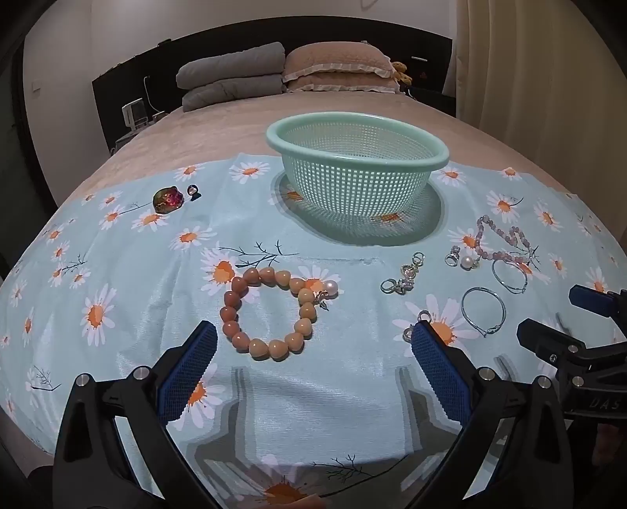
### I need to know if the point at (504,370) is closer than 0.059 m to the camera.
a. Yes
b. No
b

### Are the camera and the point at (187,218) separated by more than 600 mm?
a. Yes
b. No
b

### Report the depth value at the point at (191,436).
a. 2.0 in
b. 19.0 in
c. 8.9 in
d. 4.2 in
d

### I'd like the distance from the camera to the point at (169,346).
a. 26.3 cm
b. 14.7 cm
b

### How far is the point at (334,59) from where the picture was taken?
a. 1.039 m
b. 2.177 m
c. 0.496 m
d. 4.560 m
a

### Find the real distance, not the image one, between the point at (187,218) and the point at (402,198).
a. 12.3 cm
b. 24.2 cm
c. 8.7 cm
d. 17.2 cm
b

